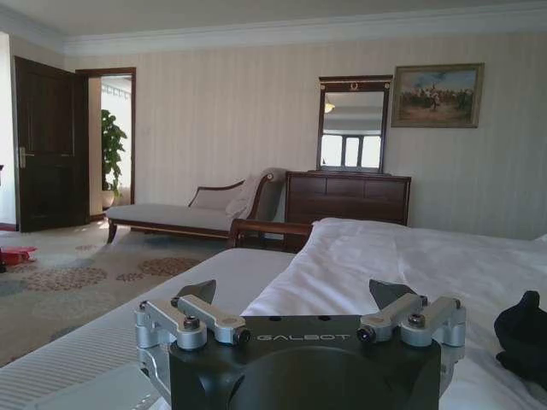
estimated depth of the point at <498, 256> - 1.06 m.
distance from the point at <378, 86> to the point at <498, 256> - 2.72 m.
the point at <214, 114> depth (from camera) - 3.93 m.
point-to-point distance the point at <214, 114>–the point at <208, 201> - 1.01 m.
